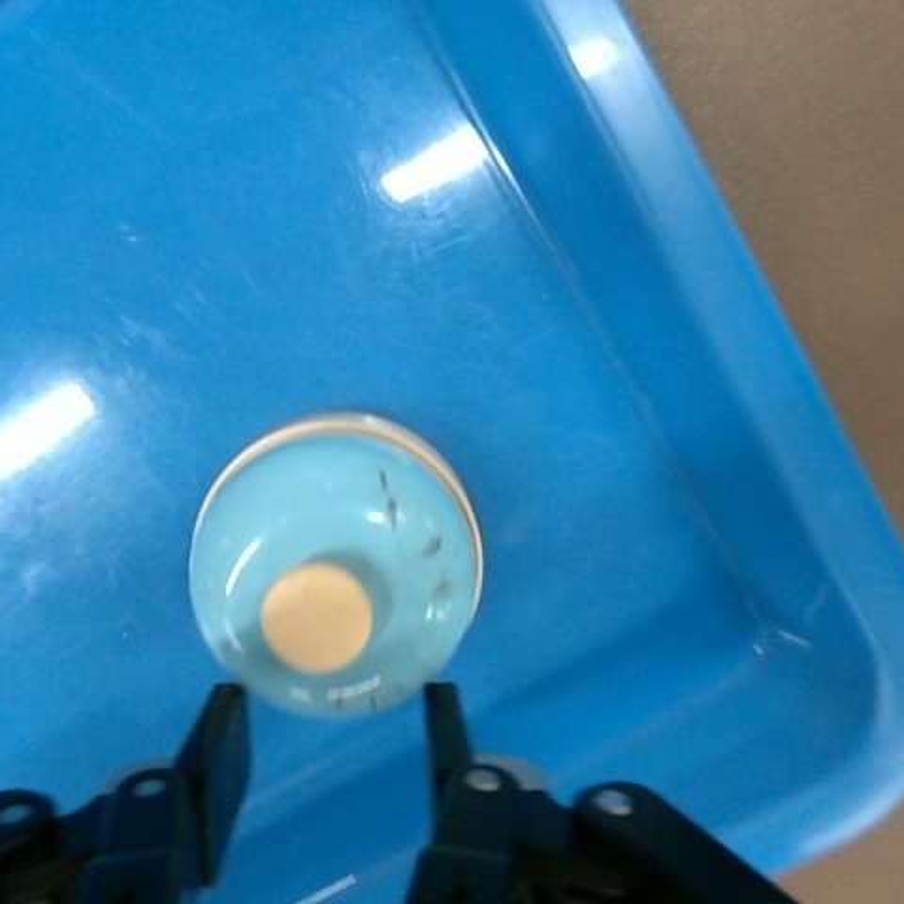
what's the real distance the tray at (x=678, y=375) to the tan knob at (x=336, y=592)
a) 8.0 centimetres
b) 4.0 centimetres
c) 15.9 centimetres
a
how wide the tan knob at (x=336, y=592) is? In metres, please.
0.021 metres
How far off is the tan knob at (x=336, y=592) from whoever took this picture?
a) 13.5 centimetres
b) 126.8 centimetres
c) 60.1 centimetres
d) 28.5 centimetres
a
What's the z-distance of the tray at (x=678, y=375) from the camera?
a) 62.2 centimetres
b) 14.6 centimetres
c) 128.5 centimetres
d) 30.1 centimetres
b
